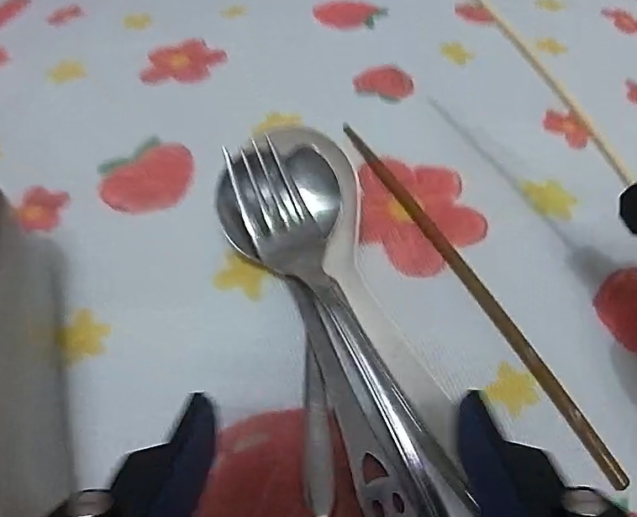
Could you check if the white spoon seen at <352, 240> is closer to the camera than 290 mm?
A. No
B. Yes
B. Yes

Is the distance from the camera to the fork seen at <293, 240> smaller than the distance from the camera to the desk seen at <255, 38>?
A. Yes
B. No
A. Yes

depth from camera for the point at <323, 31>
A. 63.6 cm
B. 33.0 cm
B. 33.0 cm

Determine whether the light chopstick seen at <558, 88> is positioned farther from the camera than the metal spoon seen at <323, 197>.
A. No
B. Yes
B. Yes

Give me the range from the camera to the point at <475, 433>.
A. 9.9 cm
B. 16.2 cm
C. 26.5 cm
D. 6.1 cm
A. 9.9 cm

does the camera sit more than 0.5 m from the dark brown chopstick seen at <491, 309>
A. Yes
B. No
B. No

